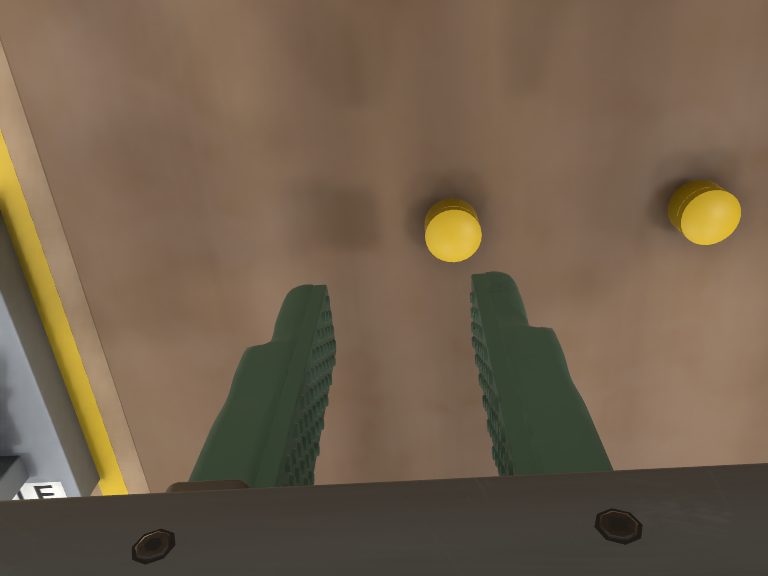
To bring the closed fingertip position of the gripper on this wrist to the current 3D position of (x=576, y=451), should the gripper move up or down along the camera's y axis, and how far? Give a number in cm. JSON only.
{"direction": "down", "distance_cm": 1.8}

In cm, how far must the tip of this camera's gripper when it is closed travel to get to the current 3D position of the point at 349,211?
6.2

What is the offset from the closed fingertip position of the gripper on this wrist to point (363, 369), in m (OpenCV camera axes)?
(-0.012, 0.025, 0.078)

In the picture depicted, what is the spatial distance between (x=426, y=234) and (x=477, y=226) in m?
0.016

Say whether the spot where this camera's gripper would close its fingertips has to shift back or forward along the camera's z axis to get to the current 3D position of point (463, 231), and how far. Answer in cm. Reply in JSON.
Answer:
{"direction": "forward", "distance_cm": 3.7}

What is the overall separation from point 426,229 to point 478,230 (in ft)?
0.054

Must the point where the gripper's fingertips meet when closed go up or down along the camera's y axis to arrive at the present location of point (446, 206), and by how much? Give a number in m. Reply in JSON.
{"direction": "up", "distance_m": 0.033}

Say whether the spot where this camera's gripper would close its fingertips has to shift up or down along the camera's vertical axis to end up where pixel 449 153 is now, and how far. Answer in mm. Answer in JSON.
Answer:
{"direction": "up", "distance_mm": 50}

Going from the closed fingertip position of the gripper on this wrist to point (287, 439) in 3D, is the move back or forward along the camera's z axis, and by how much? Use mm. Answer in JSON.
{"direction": "back", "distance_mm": 57}

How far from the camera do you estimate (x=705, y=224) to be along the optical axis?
197 mm

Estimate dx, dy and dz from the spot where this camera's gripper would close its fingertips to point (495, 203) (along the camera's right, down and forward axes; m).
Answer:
(0.033, -0.034, 0.048)

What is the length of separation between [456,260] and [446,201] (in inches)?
0.77

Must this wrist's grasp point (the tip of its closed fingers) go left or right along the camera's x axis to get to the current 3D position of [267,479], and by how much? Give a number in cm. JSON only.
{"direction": "left", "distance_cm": 2.2}

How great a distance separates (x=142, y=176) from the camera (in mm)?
212

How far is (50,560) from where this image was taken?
7.0 cm

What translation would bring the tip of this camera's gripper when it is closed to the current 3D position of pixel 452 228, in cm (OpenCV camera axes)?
(1.7, -2.5, 3.7)

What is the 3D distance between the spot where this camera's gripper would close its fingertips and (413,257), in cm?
6.0

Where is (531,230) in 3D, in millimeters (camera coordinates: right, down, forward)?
(50, -19, 215)

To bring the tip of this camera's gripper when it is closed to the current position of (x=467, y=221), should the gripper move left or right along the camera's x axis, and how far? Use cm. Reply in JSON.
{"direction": "right", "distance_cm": 2.2}

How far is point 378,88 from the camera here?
0.197 m
